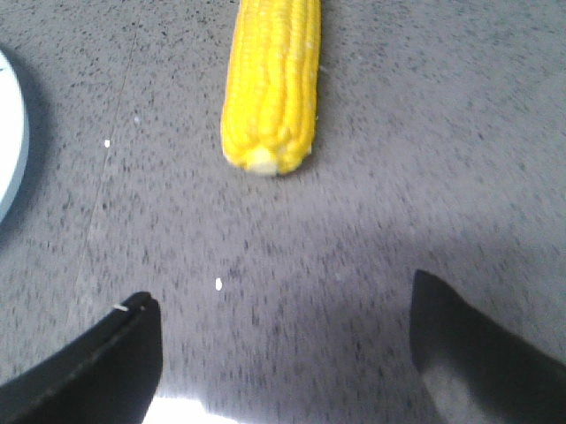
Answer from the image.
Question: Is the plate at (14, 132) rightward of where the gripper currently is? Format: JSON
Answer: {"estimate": false}

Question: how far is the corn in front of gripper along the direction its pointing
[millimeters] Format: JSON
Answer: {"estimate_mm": 114}

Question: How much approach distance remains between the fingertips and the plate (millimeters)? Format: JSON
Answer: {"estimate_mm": 146}

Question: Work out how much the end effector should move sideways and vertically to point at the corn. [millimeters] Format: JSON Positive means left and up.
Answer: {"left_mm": 9, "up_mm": 41}

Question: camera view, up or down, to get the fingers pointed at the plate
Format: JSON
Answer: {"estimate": "up"}

